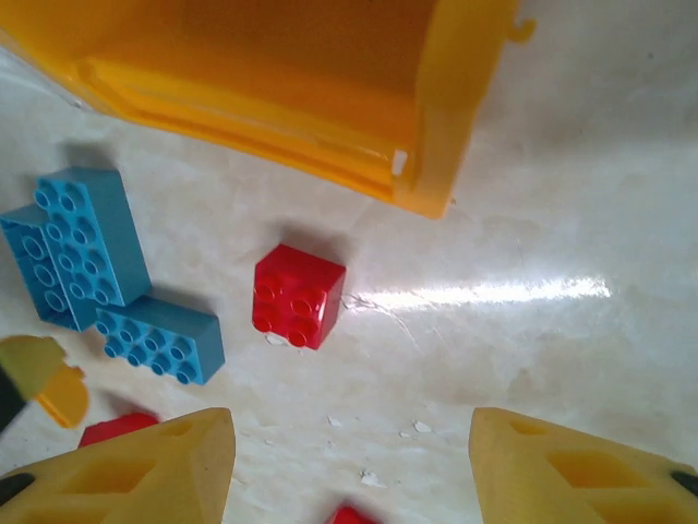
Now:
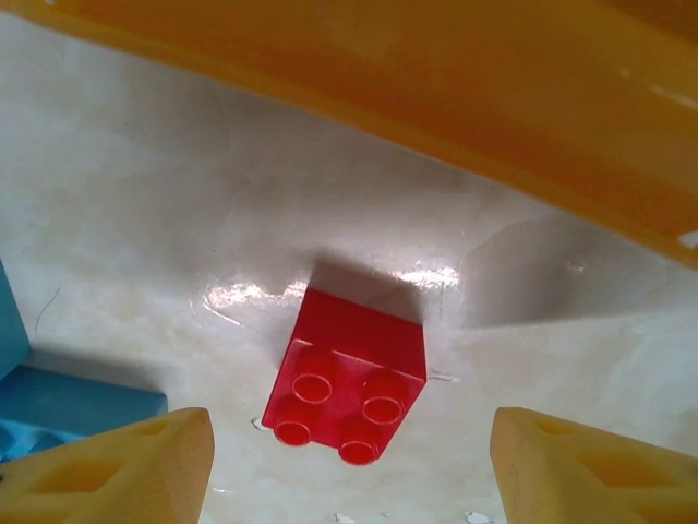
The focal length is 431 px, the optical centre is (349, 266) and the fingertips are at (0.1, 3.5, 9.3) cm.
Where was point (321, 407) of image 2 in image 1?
[275, 309]
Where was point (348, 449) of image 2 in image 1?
[291, 336]
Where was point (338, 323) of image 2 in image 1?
[289, 261]
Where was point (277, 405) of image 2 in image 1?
[254, 308]
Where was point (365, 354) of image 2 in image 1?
[296, 276]
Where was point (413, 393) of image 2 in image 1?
[319, 298]
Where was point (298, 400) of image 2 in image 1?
[259, 300]
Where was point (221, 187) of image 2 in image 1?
[228, 187]
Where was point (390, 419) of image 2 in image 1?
[307, 314]
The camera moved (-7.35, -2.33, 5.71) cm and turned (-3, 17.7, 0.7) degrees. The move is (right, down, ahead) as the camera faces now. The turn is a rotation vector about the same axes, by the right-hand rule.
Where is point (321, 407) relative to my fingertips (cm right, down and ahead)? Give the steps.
Match in image 1: (275, 309)
Lens distortion: small
Corrected for the turn = (275, 309) rotated by (3, -17.7, -0.7) degrees = (126, 291)
Disparity in x = 126 − 321 = -195 px
Pixels from centre = 126 − 349 = -223 px
Depth = (focal length × move right − pixels from centre × move ahead) ÷ disparity = (431 × (-7.35) − (-223) × 5.71) ÷ (-195) = (-3167.85 − (-1273.33)) ÷ (-195) = -1894.52 ÷ (-195) = 9.7 cm
Right of the camera = (x − centre x) × depth ÷ focal length = (321 − 349) × 9.7 ÷ 431 = -0.6 cm
Down from the camera = (y − centre y) × depth ÷ focal length = (407 − 266) × 9.7 ÷ 431 = 3.2 cm
Offset = (right, down, depth) − fingertips = (-0.6, 3.2, 9.7) − (0.1, 3.5, 9.3) = (-0.7, -0.3, 0.4) cm
Between the fingers? maybe
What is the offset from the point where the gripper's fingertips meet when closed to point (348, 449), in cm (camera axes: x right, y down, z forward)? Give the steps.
Match in image 1: (291, 336)
Lens distortion: small
Corrected for the turn = (291, 336) rotated by (3, -17.7, -0.7) degrees = (147, 320)
Disparity in x = 147 − 348 = -201 px
Pixels from centre = 147 − 349 = -202 px
Depth = (focal length × move right − pixels from centre × move ahead) ÷ disparity = (431 × (-7.35) − (-202) × 5.71) ÷ (-201) = (-3167.85 − (-1153.42)) ÷ (-201) = -2014.43 ÷ (-201) = 10.0 cm
Right of the camera = (x − centre x) × depth ÷ focal length = (348 − 349) × 10.0 ÷ 431 = 0.0 cm
Down from the camera = (y − centre y) × depth ÷ focal length = (449 − 266) × 10.0 ÷ 431 = 4.2 cm
Offset = (right, down, depth) − fingertips = (0.0, 4.2, 10.0) − (0.1, 3.5, 9.3) = (-0.1, 0.7, 0.7) cm
Between the fingers? yes
